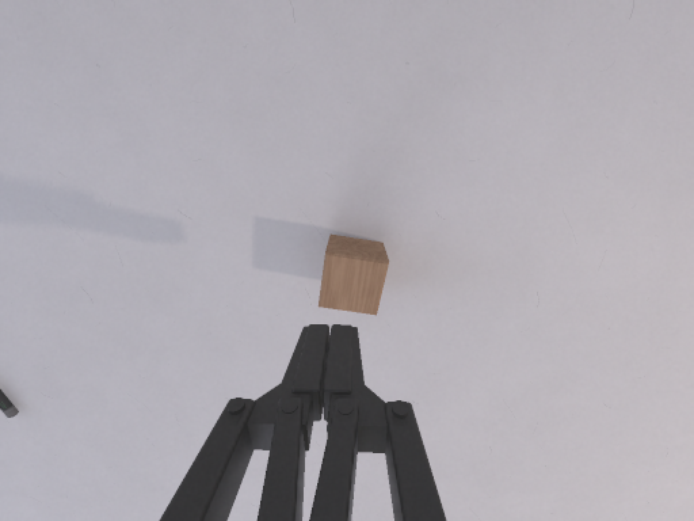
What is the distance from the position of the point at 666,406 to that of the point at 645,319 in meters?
0.10

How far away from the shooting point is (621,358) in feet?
0.69

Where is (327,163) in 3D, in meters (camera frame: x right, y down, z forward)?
(-0.012, -0.058, 0.158)

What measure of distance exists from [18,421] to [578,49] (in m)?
0.52

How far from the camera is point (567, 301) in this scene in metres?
0.19

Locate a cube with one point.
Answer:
(353, 274)

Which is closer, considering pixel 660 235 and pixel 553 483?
pixel 660 235

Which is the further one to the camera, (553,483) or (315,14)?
(553,483)

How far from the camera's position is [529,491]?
0.28 m

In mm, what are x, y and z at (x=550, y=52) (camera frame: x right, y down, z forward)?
(104, -106, 135)

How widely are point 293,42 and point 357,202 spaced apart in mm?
88

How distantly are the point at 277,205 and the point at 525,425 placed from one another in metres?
0.28

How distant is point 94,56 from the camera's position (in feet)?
0.46

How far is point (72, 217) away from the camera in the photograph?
17.4cm

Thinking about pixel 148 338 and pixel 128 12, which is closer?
pixel 128 12

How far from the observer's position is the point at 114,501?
0.30 meters

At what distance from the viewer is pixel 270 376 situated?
0.22 m

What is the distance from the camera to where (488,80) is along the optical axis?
0.461ft
